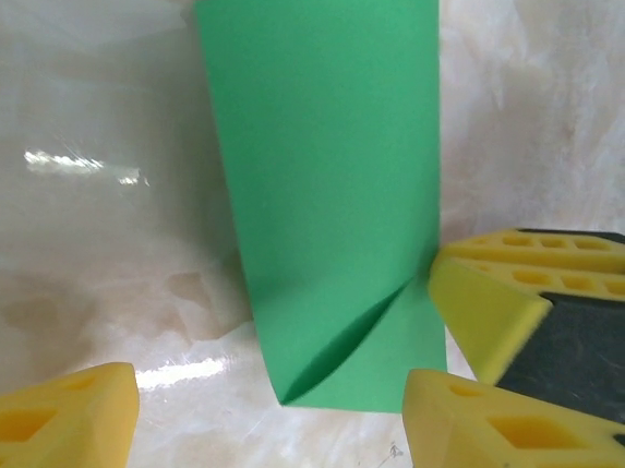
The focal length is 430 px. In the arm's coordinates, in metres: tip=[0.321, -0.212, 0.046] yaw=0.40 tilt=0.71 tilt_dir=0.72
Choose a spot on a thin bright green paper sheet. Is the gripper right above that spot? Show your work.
Thin bright green paper sheet: at (323, 68)
Where the gripper would land: (198, 331)
Offset right in the picture ≈ 0.031 m
Offset up in the picture ≈ 0.069 m
Picture right, in the arm's axes = (cos(yaw), sin(yaw)) = (cos(0.40), sin(0.40)) = (0.921, 0.389)
Picture up, in the arm's axes = (-sin(yaw), cos(yaw)) = (-0.389, 0.921)
Move = offset right · picture right + offset up · picture up = 0.031 · (0.921, 0.389) + 0.069 · (-0.389, 0.921) = (0.002, 0.076) m
New position = tip + move = (0.321, -0.212) + (0.002, 0.076) = (0.323, -0.136) m
Length of the move = √(0.002² + 0.076²) = 0.076 m
Lined up (within 0.02 m)? 0.076 ≥ 0.02, so no
